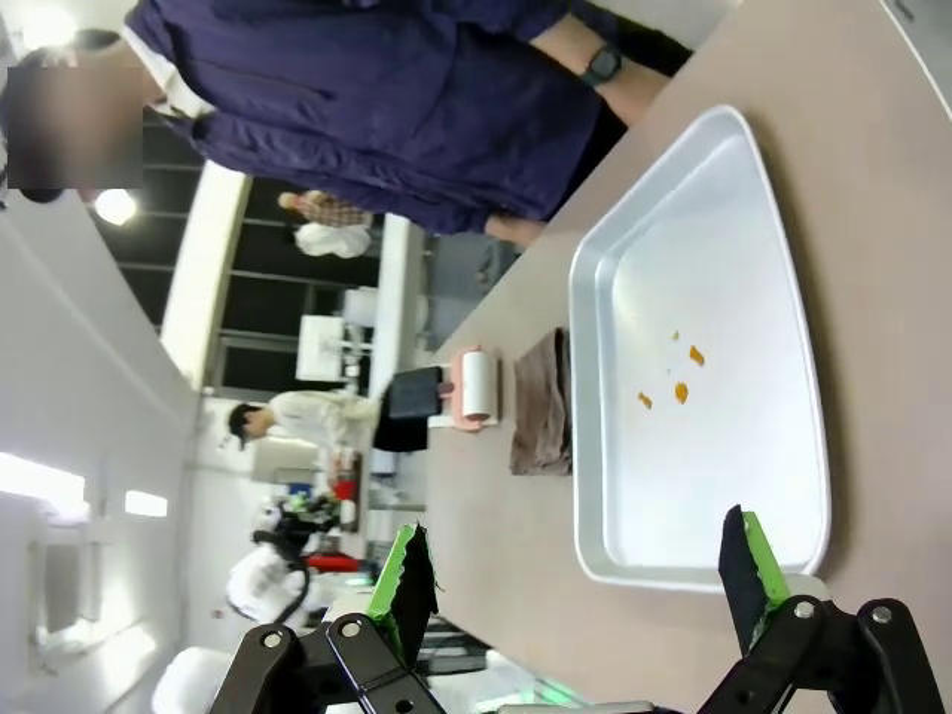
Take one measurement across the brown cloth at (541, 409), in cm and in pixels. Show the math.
True size ~ 16.9 cm
Opposite edges: (541, 339), (541, 473)
Size in the image = 473 - 339 = 134 px
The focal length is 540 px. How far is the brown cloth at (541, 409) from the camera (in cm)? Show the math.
Distance from the camera = focal length * true size / size in the image = 540 * 16.9 / 134 = 68.1 cm
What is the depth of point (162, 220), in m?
5.709
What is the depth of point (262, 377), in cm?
646.2
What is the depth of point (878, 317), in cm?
24.0
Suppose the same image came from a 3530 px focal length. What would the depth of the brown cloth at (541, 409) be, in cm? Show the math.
Distance from the camera = focal length * true size / size in the image = 3530 * 16.9 / 134 = 445.2 cm
